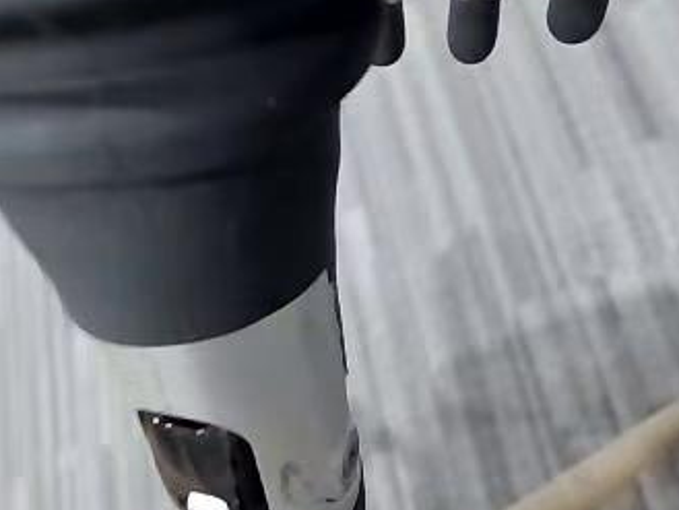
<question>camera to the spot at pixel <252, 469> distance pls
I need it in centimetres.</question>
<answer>8.0 centimetres</answer>
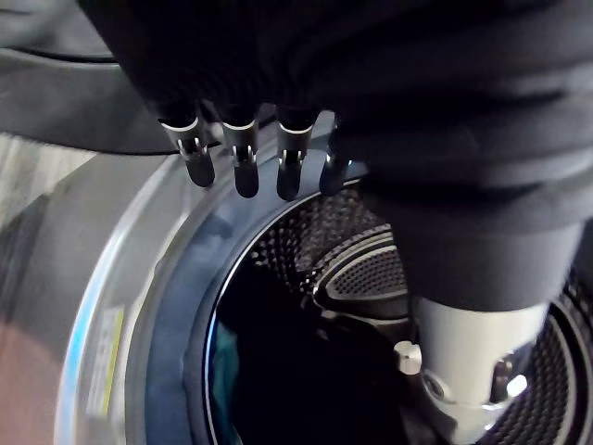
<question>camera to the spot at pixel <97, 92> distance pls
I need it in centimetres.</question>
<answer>17.3 centimetres</answer>
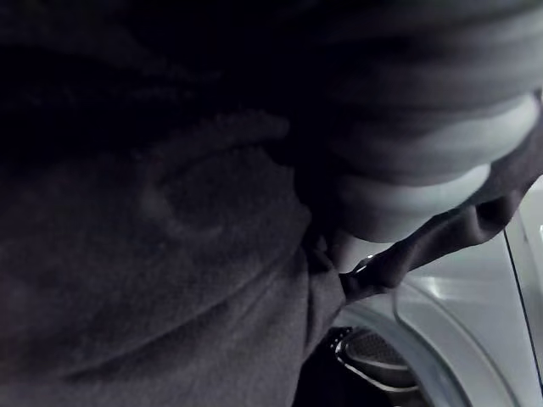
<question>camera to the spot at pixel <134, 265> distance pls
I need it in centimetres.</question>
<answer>6.6 centimetres</answer>
